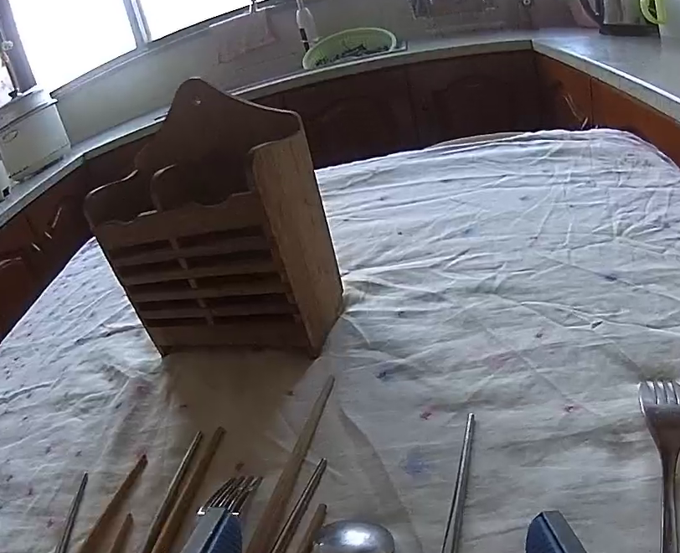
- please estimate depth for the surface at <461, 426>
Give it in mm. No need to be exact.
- 248 millimeters
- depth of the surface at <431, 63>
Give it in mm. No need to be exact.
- 1337 millimeters
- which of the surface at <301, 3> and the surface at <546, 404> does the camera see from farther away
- The surface at <301, 3>
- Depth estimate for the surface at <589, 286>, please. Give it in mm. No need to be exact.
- 322 millimeters
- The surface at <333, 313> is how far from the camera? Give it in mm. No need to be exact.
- 360 millimeters
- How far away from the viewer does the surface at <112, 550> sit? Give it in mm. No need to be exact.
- 228 millimeters
